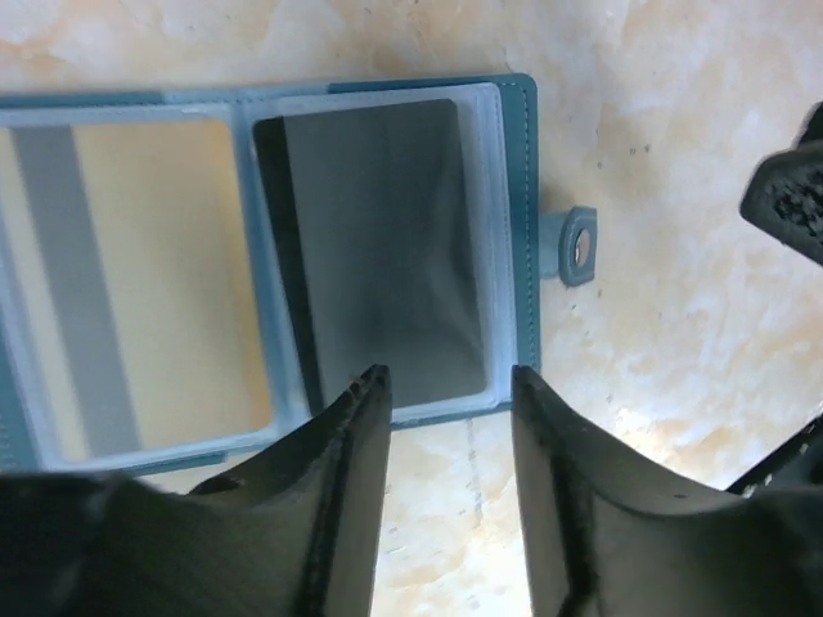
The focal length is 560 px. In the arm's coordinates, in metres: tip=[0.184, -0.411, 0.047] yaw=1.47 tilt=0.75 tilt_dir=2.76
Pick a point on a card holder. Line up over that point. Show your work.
Card holder: at (109, 247)
Spot straight below the gripper: (432, 361)
Offset right in the picture ≈ -0.088 m
Offset up in the picture ≈ 0.035 m
Picture right, in the arm's axes = (cos(yaw), sin(yaw)) = (cos(1.47), sin(1.47)) = (0.101, 0.995)
Picture up, in the arm's axes = (-sin(yaw), cos(yaw)) = (-0.995, 0.101)
Move = offset right * picture right + offset up * picture up = -0.088 * (0.101, 0.995) + 0.035 * (-0.995, 0.101) = (-0.044, -0.084) m
Target = tip + move = (0.184, -0.411) + (-0.044, -0.084) = (0.140, -0.495) m
Length of the move = sqrt((-0.044)^2 + (-0.084)^2) = 0.095 m
Lined up before moving (within 0.02 m)? 0.095 >= 0.02, so no
